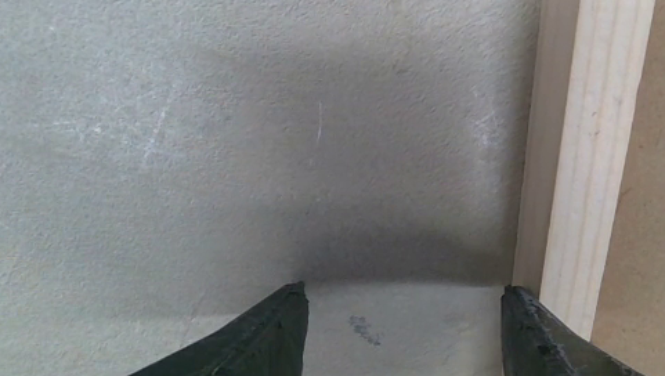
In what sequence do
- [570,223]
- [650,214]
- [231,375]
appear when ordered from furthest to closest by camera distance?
1. [650,214]
2. [570,223]
3. [231,375]

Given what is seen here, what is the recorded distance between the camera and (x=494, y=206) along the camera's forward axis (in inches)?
5.52

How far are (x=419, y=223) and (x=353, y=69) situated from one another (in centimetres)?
4.1

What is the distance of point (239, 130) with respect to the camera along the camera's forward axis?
0.132m

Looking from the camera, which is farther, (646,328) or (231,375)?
(646,328)

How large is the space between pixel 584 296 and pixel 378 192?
53mm

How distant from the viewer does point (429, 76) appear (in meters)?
0.125

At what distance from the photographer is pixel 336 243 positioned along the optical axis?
14.5cm

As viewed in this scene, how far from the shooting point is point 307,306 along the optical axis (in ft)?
0.457

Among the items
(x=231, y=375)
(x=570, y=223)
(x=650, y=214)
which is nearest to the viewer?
(x=231, y=375)

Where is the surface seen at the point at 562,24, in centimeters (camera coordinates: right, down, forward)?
(4.3, -3.1, 10.7)

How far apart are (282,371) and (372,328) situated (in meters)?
0.044

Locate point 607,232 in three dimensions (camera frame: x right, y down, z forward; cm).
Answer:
(5.9, 1.0, 11.9)

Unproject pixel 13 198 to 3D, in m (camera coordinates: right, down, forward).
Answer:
(-0.067, 0.002, 0.139)

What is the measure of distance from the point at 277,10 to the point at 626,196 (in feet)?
0.307

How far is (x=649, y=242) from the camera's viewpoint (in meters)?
0.146

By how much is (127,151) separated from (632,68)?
103mm

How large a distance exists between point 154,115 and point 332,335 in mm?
71

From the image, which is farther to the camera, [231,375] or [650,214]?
[650,214]

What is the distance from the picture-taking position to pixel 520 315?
0.114 metres

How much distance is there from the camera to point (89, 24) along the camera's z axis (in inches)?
4.78

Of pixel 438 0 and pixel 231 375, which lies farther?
pixel 438 0

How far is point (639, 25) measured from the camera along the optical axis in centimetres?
9.9
